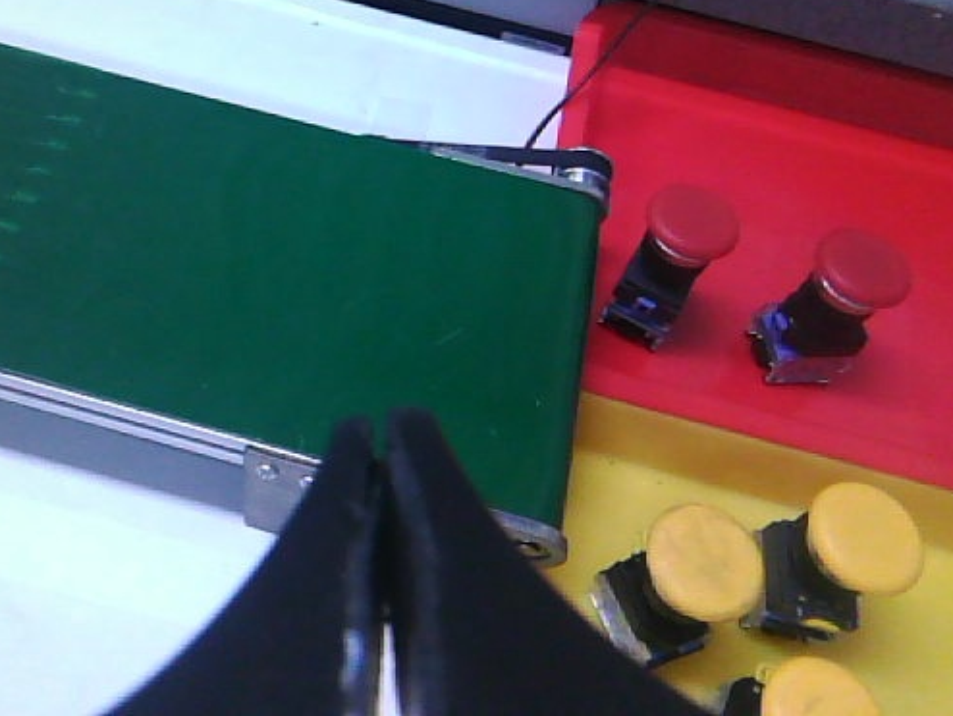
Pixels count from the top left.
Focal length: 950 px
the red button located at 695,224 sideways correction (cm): right by 12.6
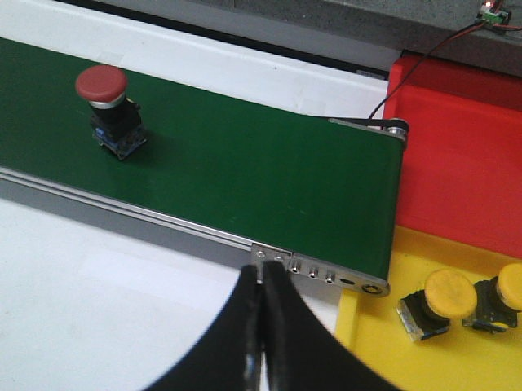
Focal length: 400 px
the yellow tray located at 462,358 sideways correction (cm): right by 17.1
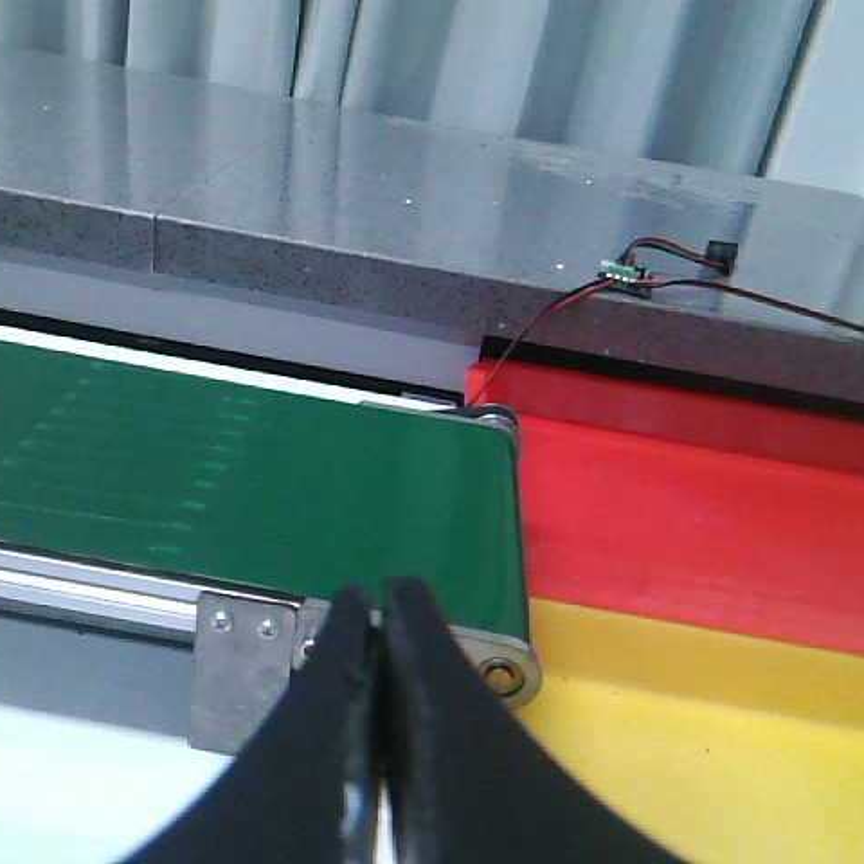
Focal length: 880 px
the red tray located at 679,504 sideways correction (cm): right by 17.4
